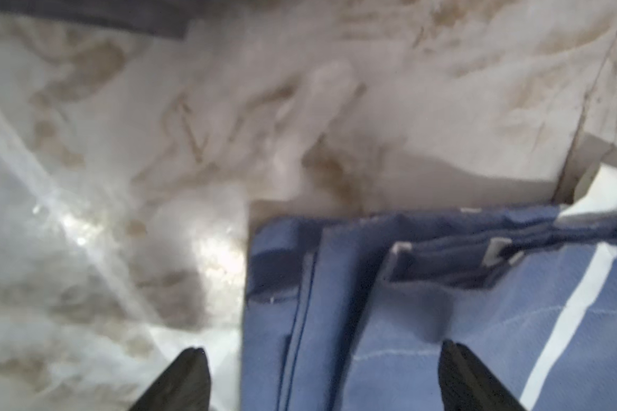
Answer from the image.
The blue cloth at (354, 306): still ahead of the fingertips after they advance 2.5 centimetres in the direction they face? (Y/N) N
